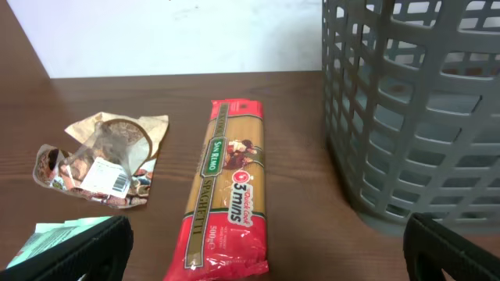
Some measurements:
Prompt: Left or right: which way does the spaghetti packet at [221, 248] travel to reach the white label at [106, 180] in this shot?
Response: Left.

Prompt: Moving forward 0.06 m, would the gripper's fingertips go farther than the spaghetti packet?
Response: No.

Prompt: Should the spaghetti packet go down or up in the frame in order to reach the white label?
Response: Up.

